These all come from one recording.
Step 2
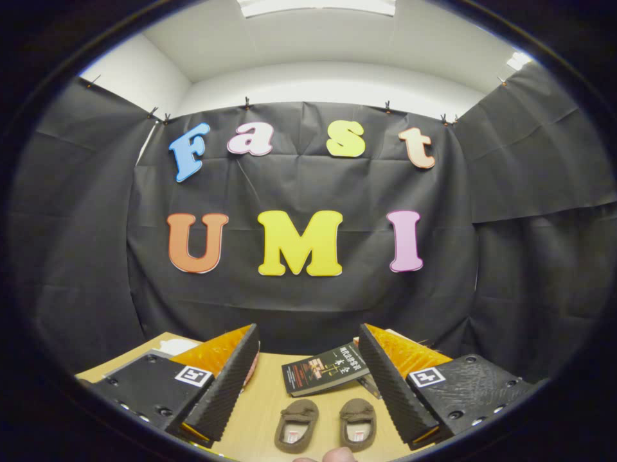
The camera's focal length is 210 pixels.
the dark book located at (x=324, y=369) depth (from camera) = 0.47 meters.
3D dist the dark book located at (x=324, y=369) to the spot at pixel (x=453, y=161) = 1.24 meters.
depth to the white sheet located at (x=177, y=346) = 0.47 meters.
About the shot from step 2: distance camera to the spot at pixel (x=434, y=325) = 0.76 meters.
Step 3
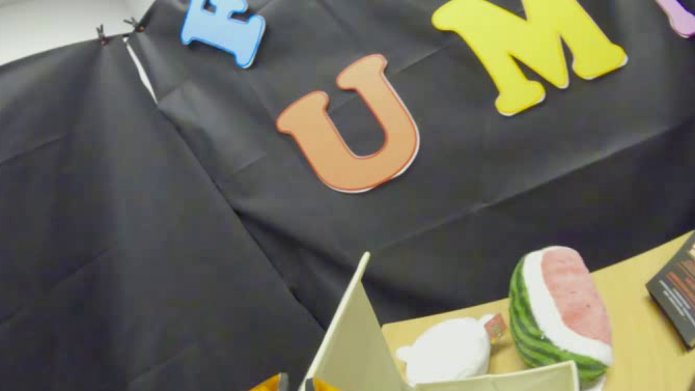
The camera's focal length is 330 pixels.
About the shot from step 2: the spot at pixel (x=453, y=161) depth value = 0.86 meters.
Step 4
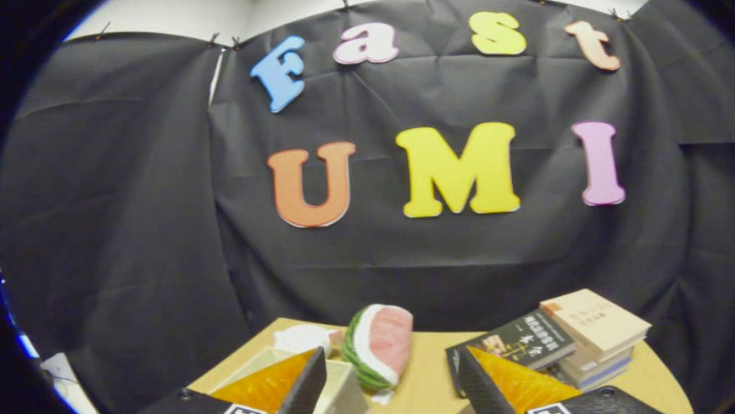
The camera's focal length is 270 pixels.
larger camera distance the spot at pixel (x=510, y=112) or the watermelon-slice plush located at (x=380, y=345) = The spot at pixel (x=510, y=112).
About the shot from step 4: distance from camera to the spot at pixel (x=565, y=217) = 0.66 meters.
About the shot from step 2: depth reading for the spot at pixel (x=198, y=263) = 0.84 meters.
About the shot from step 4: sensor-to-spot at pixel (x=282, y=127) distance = 0.96 meters.
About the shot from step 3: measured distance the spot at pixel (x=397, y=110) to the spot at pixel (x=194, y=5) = 0.74 meters.
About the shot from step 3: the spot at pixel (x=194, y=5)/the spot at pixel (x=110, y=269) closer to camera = The spot at pixel (x=110, y=269).
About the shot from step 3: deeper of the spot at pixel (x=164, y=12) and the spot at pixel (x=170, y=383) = The spot at pixel (x=164, y=12).
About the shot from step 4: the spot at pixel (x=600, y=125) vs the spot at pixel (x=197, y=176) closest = The spot at pixel (x=600, y=125).
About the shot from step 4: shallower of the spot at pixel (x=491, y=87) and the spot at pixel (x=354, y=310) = The spot at pixel (x=491, y=87).
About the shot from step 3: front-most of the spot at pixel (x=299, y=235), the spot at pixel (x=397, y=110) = The spot at pixel (x=397, y=110).
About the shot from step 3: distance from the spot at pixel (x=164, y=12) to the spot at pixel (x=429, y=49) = 0.89 meters.
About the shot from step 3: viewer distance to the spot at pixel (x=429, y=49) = 0.65 meters.
